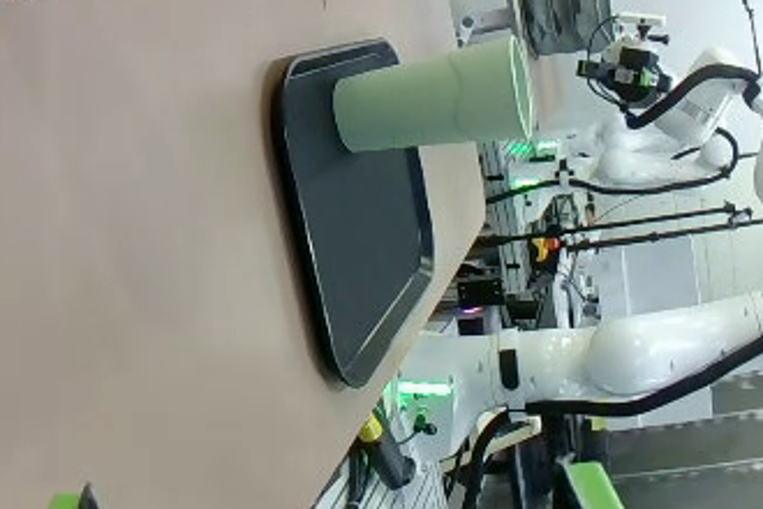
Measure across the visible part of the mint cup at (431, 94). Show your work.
Physical size ≈ 6.8 cm
Edge pixels: (427, 60), (437, 142)
Size in pixels = √((437 - 427)² + (142 - 60)²) = 83 px
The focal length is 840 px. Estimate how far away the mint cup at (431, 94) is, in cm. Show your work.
Depth = focal length · physical size / size in pixels = 840 · 6.8 / 83 = 68.8 cm
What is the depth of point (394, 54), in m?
0.88
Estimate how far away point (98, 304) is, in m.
0.39
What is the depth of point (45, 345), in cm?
34.3
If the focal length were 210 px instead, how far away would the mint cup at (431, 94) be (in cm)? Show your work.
Depth = focal length · physical size / size in pixels = 210 · 6.8 / 83 = 17.2 cm
